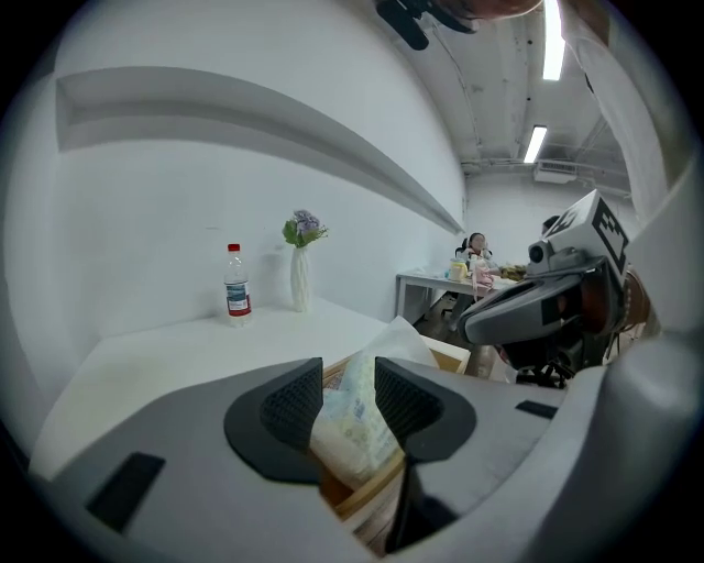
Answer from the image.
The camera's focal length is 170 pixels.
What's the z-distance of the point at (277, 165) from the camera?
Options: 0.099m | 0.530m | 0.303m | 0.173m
0.530m
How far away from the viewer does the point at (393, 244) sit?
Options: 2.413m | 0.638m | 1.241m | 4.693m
1.241m
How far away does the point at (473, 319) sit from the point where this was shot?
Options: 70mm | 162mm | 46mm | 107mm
107mm
